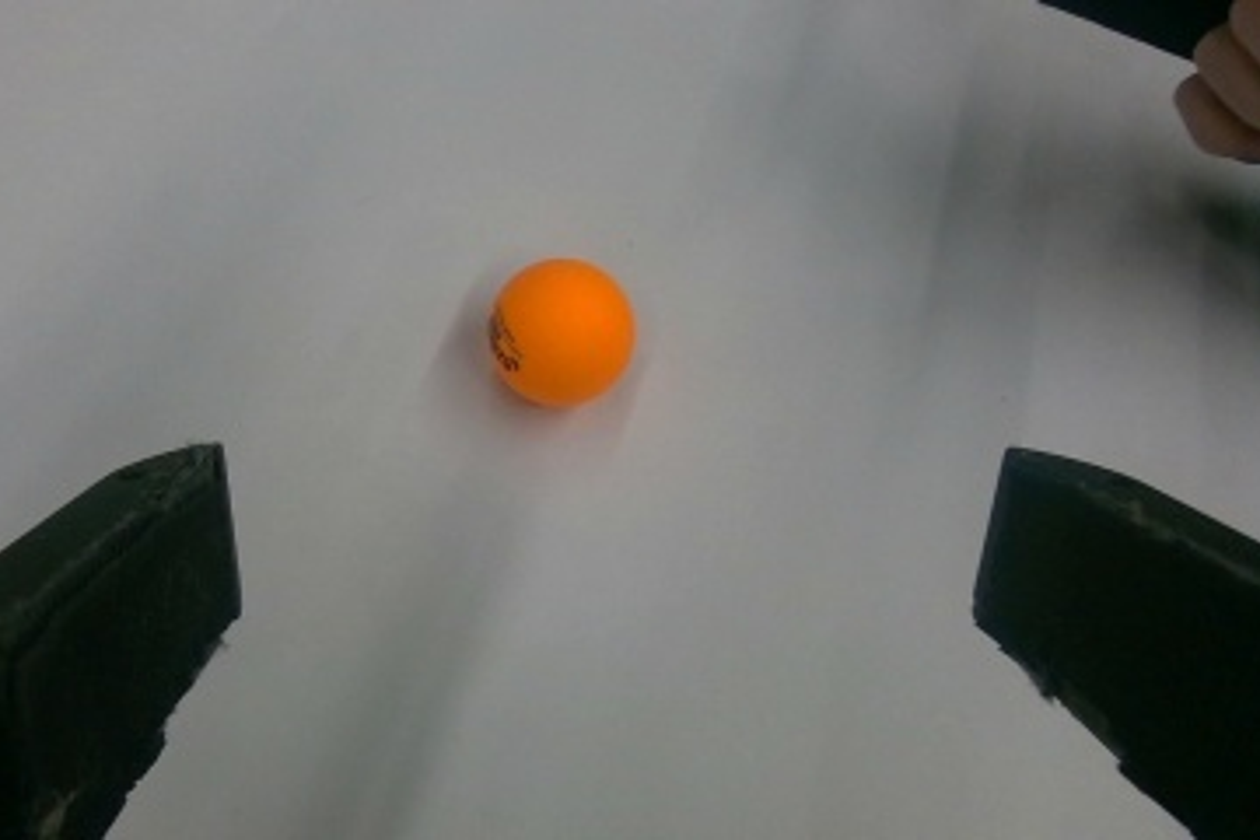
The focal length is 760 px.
Question: Does a 8 centimetres opening suffice to grasp the orange ball at (x=561, y=330) across its width? Reply YES or NO.
Answer: YES

Question: i need the depth for the orange ball at (x=561, y=330)
Roughly is fine. Spell it out.
Answer: twenty centimetres

